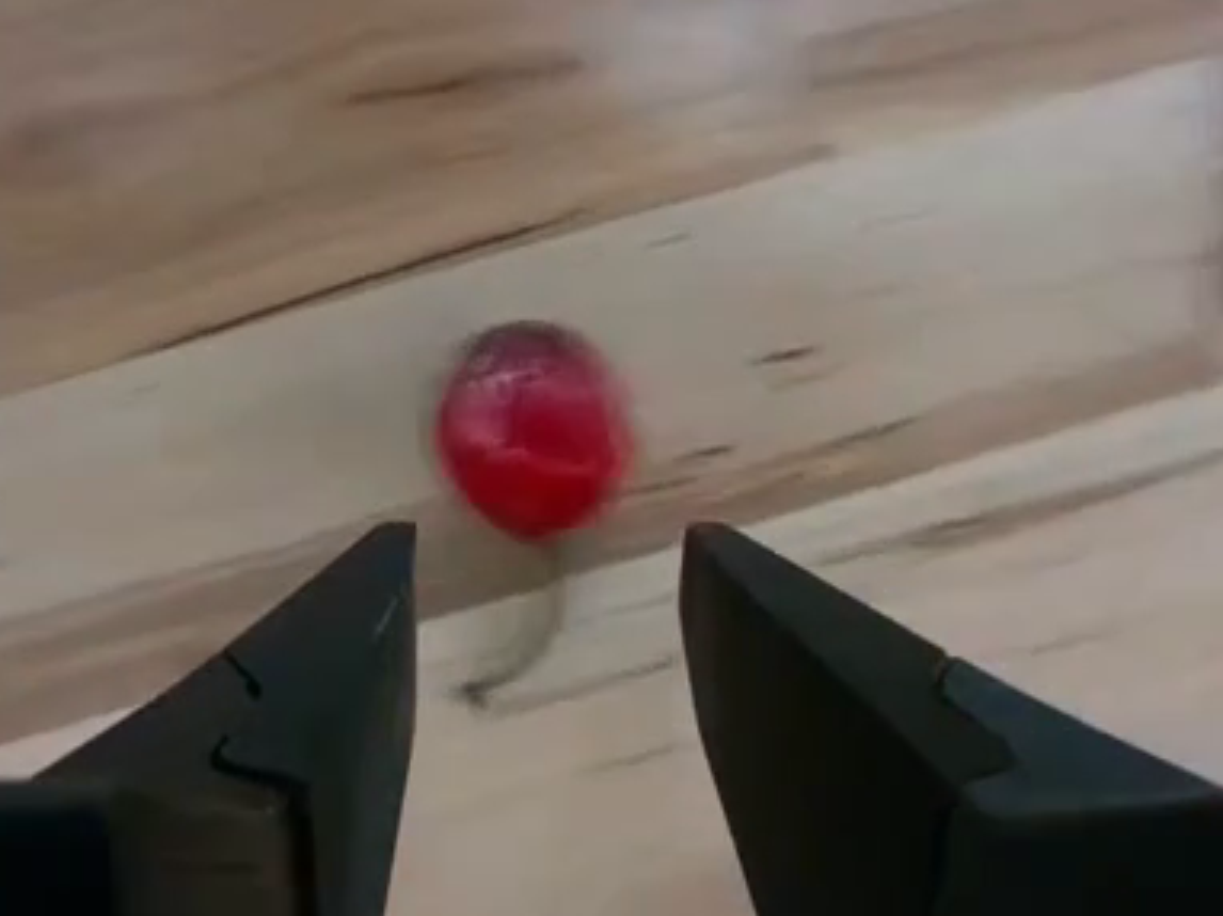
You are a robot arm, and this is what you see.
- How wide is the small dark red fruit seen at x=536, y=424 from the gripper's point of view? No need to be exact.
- about 2 centimeters
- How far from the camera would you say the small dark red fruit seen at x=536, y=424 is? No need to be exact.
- about 11 centimeters
